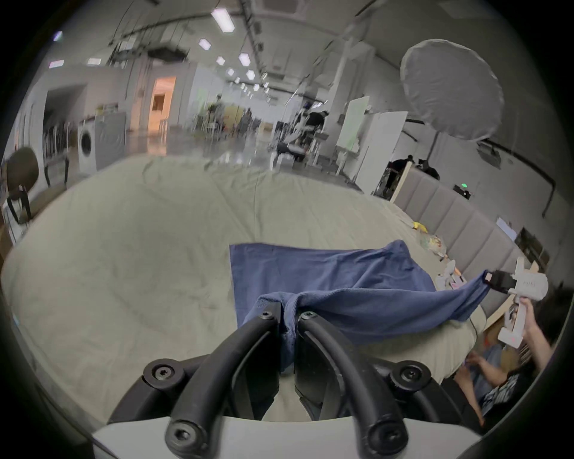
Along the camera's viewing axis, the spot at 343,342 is 6cm out.
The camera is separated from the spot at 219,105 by 444cm.
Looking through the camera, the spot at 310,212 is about 63cm away.
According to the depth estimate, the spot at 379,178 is 259cm from the camera.
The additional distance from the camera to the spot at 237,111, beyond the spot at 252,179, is 447cm.
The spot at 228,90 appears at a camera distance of 492cm.
